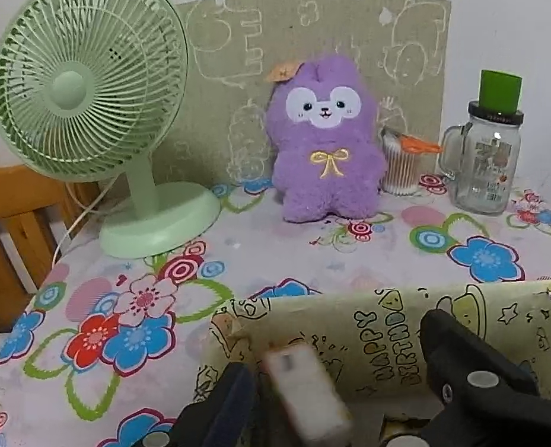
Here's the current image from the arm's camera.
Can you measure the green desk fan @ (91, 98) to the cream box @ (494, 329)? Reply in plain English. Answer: Measured in 3D, the distance from the green desk fan @ (91, 98) to the cream box @ (494, 329) is 14.1 inches.
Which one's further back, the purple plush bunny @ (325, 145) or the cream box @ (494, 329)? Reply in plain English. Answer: Checking the purple plush bunny @ (325, 145) against the cream box @ (494, 329), the farther from the camera turns out to be the purple plush bunny.
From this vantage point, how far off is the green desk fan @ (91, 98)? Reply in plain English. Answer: From the lens, the green desk fan @ (91, 98) is about 11.3 inches away.
